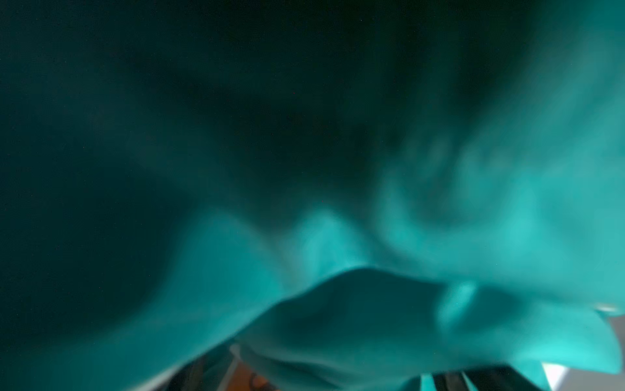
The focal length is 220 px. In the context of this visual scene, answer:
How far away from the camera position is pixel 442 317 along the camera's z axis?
0.222ft

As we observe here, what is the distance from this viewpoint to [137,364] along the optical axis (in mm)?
62

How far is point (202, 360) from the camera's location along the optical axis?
0.275 feet

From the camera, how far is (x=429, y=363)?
6.8 cm

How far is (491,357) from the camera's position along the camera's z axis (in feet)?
0.20

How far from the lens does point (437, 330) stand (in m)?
0.07

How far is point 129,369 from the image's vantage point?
6.0 cm

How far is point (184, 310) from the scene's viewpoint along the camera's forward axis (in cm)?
7.1

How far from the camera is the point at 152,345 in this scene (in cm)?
6.5
